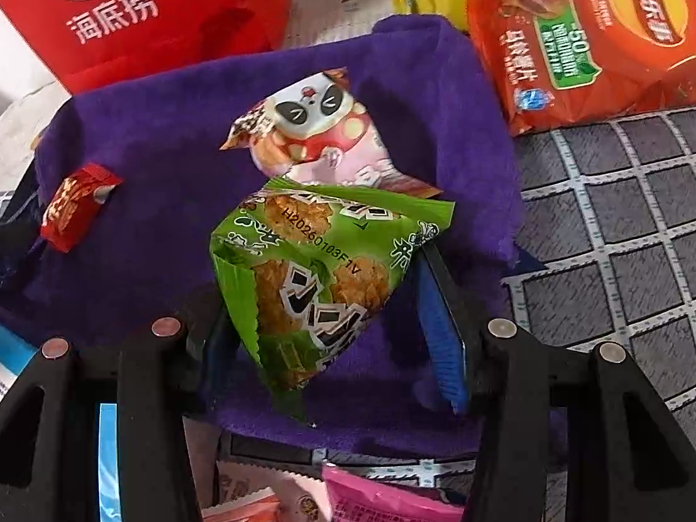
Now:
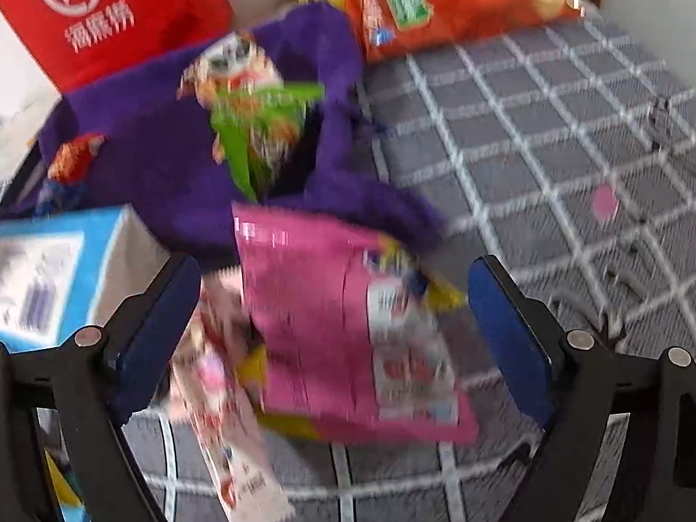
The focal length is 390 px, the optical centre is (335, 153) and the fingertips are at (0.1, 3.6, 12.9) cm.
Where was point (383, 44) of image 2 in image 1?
[533, 111]
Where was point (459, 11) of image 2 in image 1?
[629, 73]
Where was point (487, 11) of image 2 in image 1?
[660, 78]
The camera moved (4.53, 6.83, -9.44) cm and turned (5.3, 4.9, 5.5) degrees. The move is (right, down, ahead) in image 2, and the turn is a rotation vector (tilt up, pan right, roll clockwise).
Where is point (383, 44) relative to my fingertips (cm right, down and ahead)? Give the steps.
Same point in image 1: (533, 111)
Lens distortion: too large to triangulate
Depth by eye ≈ 27.8 cm
Right of the camera ≈ 3.6 cm
Down from the camera ≈ -8.1 cm
From the fingertips = (right, down, depth) − fingertips = (3.6, -8.1, 27.8) − (0.1, 3.6, 12.9) = (3.5, -11.7, 14.9) cm
Between the fingers? no
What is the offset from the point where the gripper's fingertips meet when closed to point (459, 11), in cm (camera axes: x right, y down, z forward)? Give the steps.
Same point in image 1: (629, 73)
Lens distortion: too large to triangulate
Depth by eye ≈ 27.3 cm
Right of the camera ≈ 9.5 cm
Down from the camera ≈ -10.9 cm
From the fingertips = (right, down, depth) − fingertips = (9.5, -10.9, 27.3) − (0.1, 3.6, 12.9) = (9.4, -14.5, 14.4) cm
Between the fingers? no
